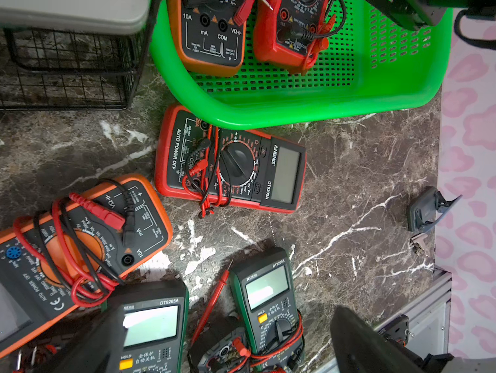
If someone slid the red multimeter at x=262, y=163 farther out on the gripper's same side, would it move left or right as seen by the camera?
right
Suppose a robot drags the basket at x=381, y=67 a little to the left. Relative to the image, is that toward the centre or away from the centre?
toward the centre
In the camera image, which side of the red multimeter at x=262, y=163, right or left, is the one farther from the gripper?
right
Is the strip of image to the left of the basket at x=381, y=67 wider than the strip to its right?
yes
